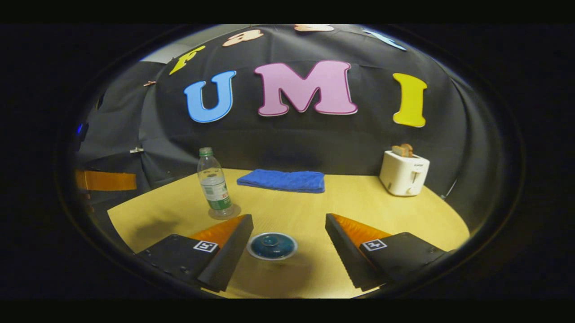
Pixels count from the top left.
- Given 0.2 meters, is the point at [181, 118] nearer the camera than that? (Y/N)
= N
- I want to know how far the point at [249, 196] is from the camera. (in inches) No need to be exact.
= 18
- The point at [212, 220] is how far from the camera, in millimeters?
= 306
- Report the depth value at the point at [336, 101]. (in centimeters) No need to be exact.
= 39
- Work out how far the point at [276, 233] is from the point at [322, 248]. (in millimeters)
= 102
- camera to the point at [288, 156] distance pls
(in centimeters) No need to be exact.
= 58
